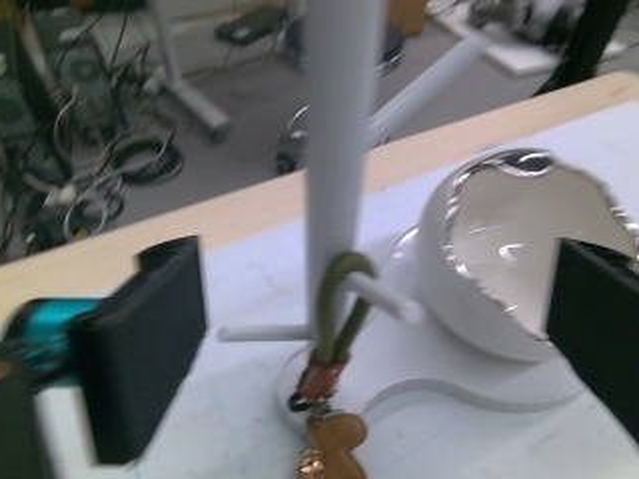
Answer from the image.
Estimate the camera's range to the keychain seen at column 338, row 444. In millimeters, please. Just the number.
239

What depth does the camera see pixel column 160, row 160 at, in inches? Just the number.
57.2

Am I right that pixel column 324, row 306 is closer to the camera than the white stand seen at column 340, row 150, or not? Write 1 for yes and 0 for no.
0

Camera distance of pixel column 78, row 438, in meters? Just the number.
0.257

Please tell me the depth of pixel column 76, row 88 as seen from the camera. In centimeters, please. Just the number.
135.9

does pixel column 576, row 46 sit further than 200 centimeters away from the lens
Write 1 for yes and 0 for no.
0

